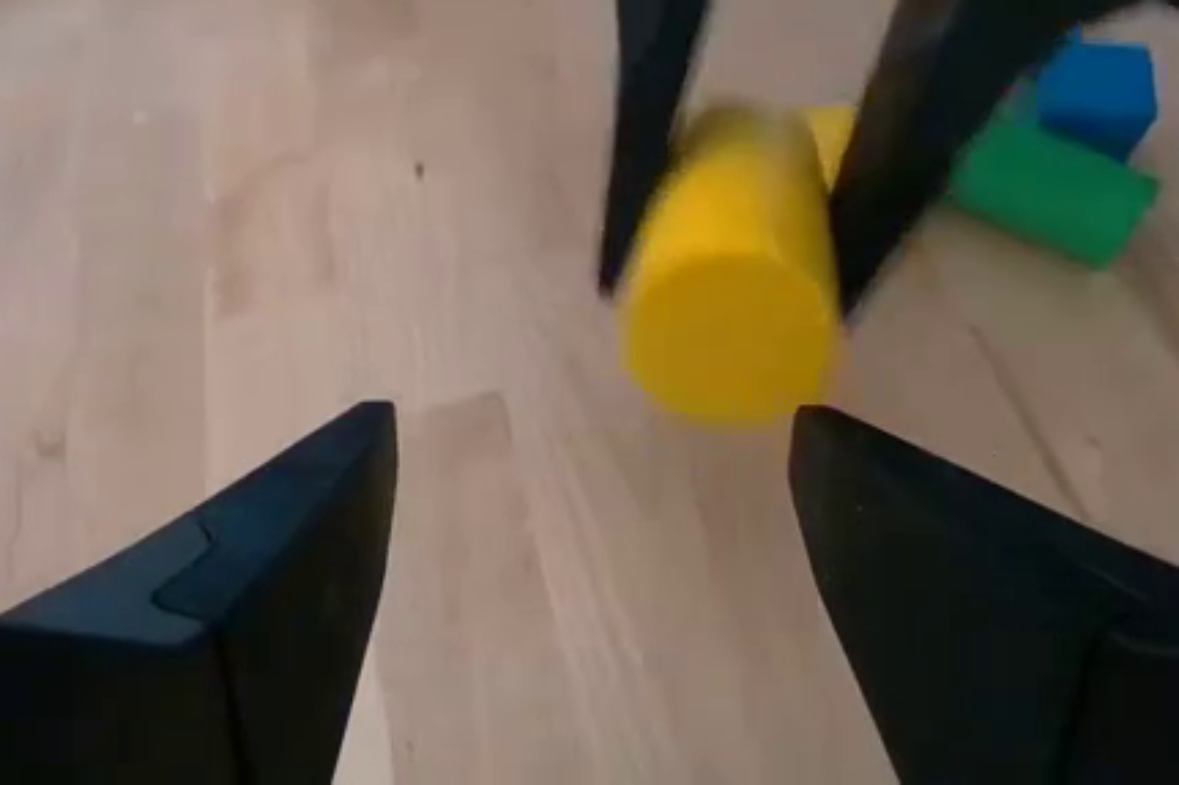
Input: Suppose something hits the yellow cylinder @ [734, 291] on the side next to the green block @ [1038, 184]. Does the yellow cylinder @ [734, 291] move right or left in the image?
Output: left
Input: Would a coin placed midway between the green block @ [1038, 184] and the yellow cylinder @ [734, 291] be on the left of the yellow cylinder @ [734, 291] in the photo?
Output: no
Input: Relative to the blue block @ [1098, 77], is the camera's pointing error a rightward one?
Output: no
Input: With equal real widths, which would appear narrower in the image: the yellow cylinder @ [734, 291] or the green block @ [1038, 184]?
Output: the green block
